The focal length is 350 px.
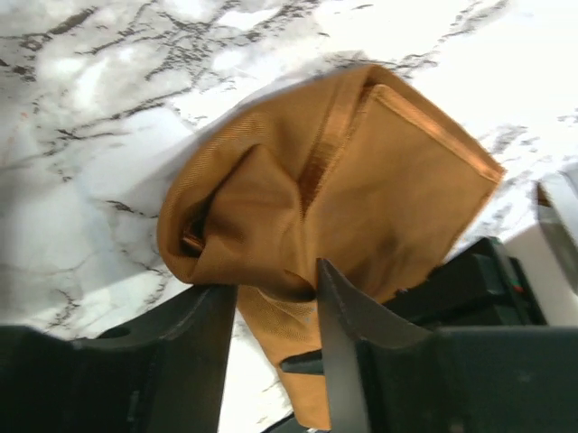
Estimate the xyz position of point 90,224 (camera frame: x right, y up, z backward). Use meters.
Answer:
(-0.072, -0.001, -0.125)

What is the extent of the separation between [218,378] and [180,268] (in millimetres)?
44

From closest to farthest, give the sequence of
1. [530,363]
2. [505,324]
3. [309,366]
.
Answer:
[530,363], [505,324], [309,366]

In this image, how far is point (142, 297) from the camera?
0.154 metres

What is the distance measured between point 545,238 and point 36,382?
18.9cm

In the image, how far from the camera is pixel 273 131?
5.34 inches

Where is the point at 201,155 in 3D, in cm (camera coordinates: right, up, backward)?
(-3.1, 2.2, -12.2)

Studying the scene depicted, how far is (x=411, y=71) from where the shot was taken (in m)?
0.170

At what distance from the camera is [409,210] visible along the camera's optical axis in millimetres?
214

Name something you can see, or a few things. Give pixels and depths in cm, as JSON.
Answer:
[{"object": "napkin", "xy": [379, 180], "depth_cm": 18.6}]

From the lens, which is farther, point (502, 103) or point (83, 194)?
point (502, 103)

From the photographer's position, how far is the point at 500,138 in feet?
0.819

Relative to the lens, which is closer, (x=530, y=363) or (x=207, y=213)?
(x=530, y=363)

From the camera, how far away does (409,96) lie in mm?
166

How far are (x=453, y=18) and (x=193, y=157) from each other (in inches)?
5.58

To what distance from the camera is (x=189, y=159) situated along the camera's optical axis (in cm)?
12.2

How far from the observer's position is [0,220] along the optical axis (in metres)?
0.109

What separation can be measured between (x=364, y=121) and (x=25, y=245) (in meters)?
0.139
